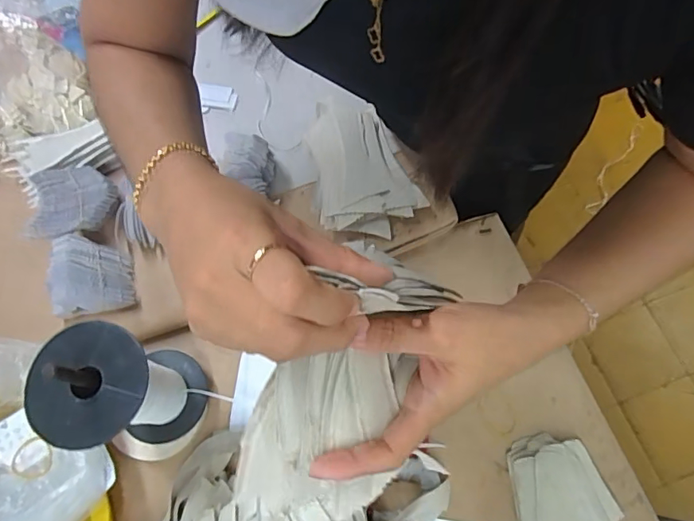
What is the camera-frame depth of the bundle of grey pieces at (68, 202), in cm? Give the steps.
Edges: (36, 202), (120, 202)
Actual size across the line of sight ~ 9.7 cm
Size in pixels = 120 - 36 = 84 px
Focal length ~ 490 px
Distance = focal length * actual size / size in pixels = 490 * 9.7 / 84 = 56.6 cm
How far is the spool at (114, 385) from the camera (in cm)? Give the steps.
Edges: (24, 397), (207, 397)
Actual size across the line of sight ~ 17.7 cm
Size in pixels = 207 - 24 = 183 px
Distance = focal length * actual size / size in pixels = 490 * 17.7 / 183 = 47.4 cm
